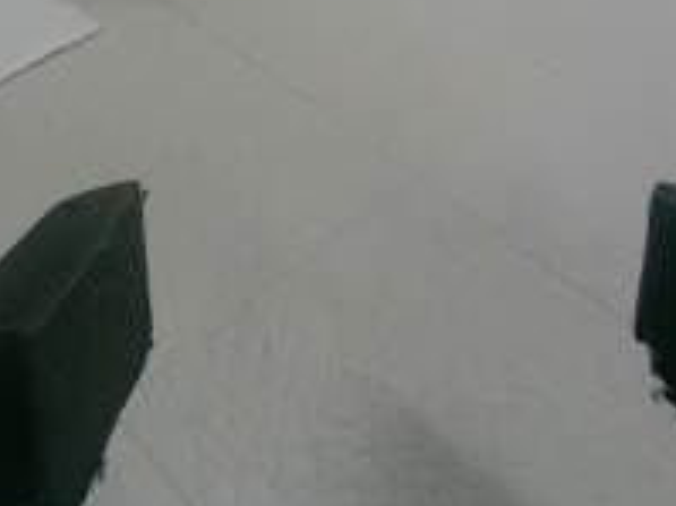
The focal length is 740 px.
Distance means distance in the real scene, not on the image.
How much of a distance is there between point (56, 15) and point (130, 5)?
0.024 metres

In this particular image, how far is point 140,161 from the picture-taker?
19.3cm

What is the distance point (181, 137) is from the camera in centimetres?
19.8

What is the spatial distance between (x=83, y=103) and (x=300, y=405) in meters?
0.113

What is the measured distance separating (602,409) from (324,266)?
6.6cm

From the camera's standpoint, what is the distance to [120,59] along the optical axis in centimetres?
21.9

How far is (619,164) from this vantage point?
191 mm

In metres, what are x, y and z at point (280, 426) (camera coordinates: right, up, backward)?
(-0.011, -0.034, -0.149)

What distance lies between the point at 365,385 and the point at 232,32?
0.127 m

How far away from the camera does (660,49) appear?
22.1 centimetres

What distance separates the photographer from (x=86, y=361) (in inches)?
3.09

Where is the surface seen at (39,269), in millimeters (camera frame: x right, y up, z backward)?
(-31, -2, -76)

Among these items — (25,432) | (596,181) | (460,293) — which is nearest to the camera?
(25,432)

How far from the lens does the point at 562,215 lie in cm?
18.1

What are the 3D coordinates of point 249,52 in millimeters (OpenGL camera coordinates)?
(-27, 61, -221)

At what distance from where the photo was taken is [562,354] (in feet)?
0.518

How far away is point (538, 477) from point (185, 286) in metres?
0.084

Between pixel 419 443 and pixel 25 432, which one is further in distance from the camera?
pixel 419 443

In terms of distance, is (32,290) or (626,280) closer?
(32,290)

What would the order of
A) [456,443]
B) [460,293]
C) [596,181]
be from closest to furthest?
[456,443] < [460,293] < [596,181]

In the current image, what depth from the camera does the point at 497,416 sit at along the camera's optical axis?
5.89 inches

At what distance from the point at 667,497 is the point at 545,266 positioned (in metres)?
0.054

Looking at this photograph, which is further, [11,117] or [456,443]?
[11,117]
